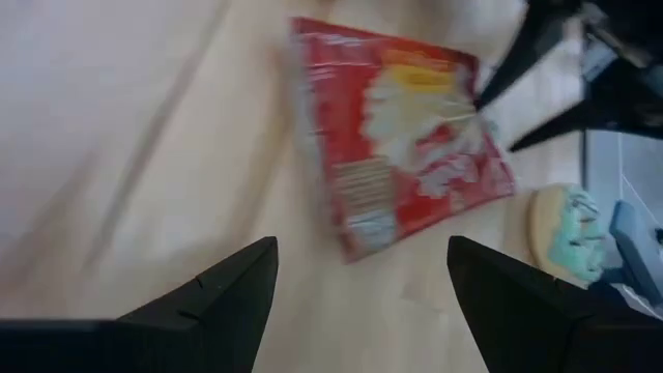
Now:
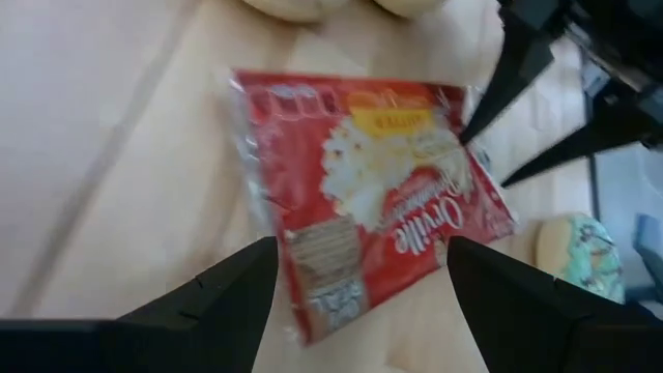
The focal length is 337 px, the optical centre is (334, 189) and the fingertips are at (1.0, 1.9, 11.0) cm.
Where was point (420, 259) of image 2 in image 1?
[440, 204]
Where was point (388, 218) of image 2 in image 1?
[416, 164]
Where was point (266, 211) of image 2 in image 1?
[317, 144]
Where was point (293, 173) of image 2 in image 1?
[340, 114]
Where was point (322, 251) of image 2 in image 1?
[361, 184]
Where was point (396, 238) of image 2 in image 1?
[421, 183]
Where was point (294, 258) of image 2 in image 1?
[338, 188]
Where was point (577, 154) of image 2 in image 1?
[573, 129]
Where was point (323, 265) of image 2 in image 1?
[362, 196]
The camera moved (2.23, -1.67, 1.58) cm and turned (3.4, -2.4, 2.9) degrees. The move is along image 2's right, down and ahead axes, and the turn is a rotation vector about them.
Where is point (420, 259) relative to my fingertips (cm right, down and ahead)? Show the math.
In image 1: (440, 204)
Lens distortion: small
With the camera's turn undone = (440, 204) rotated by (-3.4, 2.4, -2.9) degrees = (457, 219)
Parallax in y = 219 - 259 = -40 px
Pixels from centre = 219 - 189 = 30 px
Depth = (focal length · move down - pixels from centre · move ahead) / parallax = (337 · (-1.67) - 30 · 1.58) / (-40) = (-562.79 - 47.4) / (-40) = -610.19 / (-40) = 15.3 cm
Right of the camera = (x - centre x) · depth / focal length = (420 - 334) · 15.3 / 337 = 3.9 cm
Down from the camera = (y - centre y) · depth / focal length = (259 - 189) · 15.3 / 337 = 3.2 cm
From the fingertips = (right, down, depth) - fingertips = (3.9, 3.2, 15.3) - (1.0, 1.9, 11.0) = (2.9, 1.3, 4.3) cm
Would closing now pinch that exact spot? no
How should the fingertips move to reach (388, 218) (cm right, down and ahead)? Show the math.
In image 1: (416, 164)
Lens distortion: small
With the camera's turn undone = (416, 164) rotated by (-3.4, 2.4, -2.9) degrees = (430, 179)
Parallax in x = 430 - 388 = 42 px
Pixels from centre = 430 - 334 = 96 px
Depth = (focal length · move right - pixels from centre · move ahead) / parallax = (337 · 2.23 - 96 · 1.58) / 42 = (751.51 - 151.68) / 42 = 599.83 / 42 = 14.3 cm
Right of the camera = (x - centre x) · depth / focal length = (388 - 334) · 14.3 / 337 = 2.3 cm
Down from the camera = (y - centre y) · depth / focal length = (218 - 189) · 14.3 / 337 = 1.2 cm
From the fingertips = (right, down, depth) - fingertips = (2.3, 1.2, 14.3) - (1.0, 1.9, 11.0) = (1.3, -0.7, 3.3) cm
Would closing now pinch that exact spot? no
